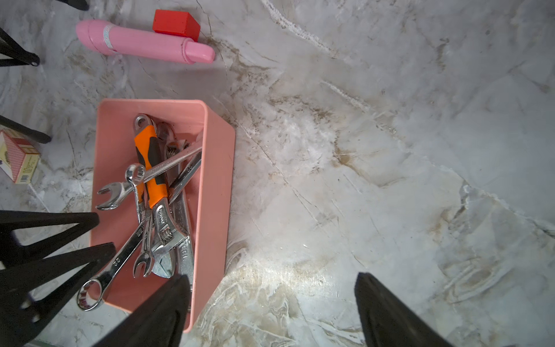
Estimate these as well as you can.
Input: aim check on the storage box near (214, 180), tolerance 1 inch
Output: no
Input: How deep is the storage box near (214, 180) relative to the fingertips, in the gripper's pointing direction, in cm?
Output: 14.1 centimetres
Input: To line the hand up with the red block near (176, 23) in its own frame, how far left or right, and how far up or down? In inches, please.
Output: left 5.5 inches; up 5.5 inches
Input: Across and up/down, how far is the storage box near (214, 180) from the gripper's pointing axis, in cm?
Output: left 7.2 centimetres; down 2.4 centimetres
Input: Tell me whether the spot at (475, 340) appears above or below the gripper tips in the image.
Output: below
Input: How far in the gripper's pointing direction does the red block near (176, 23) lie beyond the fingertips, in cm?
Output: 26.8 centimetres
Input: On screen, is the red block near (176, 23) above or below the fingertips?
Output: above
